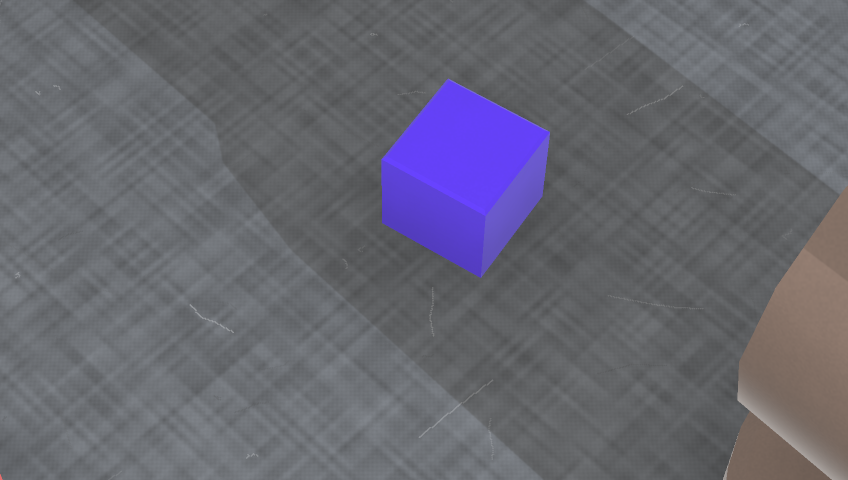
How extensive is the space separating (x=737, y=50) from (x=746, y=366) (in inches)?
7.95

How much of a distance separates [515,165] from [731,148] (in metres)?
0.078

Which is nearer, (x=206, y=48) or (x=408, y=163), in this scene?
(x=408, y=163)

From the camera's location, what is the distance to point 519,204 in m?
0.503

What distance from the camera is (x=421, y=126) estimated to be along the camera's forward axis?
49.4cm

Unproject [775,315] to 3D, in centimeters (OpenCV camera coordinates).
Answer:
(6.7, 1.4, 35.6)

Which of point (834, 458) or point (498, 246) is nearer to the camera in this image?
point (834, 458)

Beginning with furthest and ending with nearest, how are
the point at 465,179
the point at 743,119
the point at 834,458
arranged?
the point at 743,119 → the point at 465,179 → the point at 834,458

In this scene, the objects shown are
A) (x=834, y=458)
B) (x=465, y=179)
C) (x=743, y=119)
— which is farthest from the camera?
(x=743, y=119)

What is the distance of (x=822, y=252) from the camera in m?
0.347

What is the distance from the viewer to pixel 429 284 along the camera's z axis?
50.5cm

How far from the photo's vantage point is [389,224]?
513 mm

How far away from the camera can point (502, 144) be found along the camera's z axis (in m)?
0.491

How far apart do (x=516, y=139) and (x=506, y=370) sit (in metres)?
0.061

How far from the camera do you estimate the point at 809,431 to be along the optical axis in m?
0.368

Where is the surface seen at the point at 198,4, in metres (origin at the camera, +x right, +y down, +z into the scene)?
(-0.068, -0.071, 0.557)

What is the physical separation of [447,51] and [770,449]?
0.169 meters

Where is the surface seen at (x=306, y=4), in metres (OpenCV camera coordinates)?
(-0.035, -0.071, 0.558)

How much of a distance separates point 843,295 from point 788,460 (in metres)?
0.103

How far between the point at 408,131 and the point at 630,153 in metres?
0.073

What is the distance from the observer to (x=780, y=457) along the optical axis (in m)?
0.439

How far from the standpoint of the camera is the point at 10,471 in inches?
18.62
